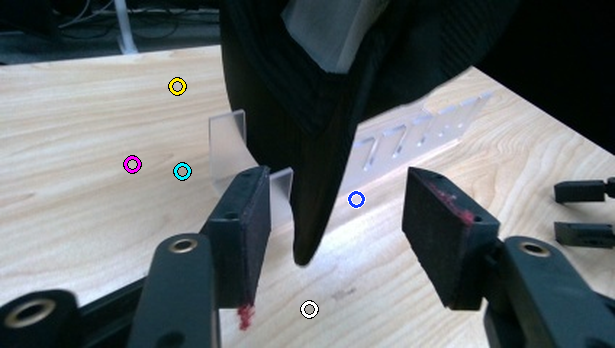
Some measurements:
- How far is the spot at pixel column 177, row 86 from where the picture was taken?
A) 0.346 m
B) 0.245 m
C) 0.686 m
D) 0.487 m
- A) 0.346 m
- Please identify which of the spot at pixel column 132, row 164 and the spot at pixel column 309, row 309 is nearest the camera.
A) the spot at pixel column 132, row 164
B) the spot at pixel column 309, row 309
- B) the spot at pixel column 309, row 309
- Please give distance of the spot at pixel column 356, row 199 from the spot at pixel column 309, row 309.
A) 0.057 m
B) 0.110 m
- B) 0.110 m
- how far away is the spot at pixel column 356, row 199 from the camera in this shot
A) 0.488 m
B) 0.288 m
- B) 0.288 m
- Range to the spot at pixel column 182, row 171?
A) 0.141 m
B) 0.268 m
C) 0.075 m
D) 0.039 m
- B) 0.268 m
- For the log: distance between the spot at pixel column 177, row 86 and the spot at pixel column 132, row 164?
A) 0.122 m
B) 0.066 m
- A) 0.122 m
